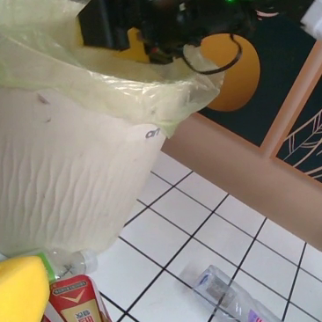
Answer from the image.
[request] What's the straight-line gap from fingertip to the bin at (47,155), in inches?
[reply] approx. 13 inches
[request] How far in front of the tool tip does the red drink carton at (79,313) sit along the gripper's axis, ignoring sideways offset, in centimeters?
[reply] approx. 18 centimeters
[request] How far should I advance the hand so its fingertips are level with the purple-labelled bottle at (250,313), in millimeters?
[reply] approx. 259 millimeters
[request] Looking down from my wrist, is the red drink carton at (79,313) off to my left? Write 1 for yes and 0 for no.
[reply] 1
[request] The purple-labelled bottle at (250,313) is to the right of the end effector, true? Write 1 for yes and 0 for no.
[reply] 1
